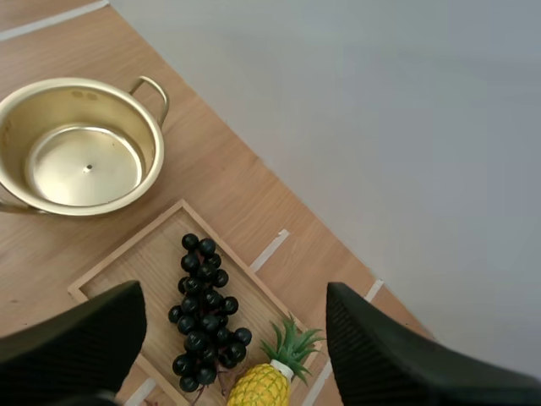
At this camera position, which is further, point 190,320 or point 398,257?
point 398,257

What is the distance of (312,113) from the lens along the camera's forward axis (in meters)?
0.395

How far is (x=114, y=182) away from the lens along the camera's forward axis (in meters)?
0.398

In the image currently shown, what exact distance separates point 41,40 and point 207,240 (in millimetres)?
364

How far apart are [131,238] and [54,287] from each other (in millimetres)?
92

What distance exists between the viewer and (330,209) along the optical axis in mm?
486

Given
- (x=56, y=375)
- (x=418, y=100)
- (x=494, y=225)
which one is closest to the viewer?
(x=56, y=375)

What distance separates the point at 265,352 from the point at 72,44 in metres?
0.492

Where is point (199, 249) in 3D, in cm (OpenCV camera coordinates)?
(-8.6, 5.1, 38.4)

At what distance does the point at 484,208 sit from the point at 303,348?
24.5cm

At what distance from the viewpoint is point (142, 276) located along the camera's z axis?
0.379 m

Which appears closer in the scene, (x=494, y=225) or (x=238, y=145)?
(x=494, y=225)

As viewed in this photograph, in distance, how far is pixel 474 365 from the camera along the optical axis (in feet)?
0.200

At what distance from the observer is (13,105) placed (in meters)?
0.330

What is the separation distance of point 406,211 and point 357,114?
13.4 cm

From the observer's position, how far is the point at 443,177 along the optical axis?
338 mm

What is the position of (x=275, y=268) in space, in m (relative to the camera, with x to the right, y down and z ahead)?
(0.005, 0.087, 0.457)

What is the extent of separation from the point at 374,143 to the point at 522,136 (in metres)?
0.135

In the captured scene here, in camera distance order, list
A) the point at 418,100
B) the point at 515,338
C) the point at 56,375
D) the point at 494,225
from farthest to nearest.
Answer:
the point at 515,338 → the point at 494,225 → the point at 418,100 → the point at 56,375

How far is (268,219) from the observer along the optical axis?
0.480 m

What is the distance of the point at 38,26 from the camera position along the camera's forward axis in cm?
44.9

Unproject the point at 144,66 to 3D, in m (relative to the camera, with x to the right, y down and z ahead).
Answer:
(-0.195, -0.212, 0.493)
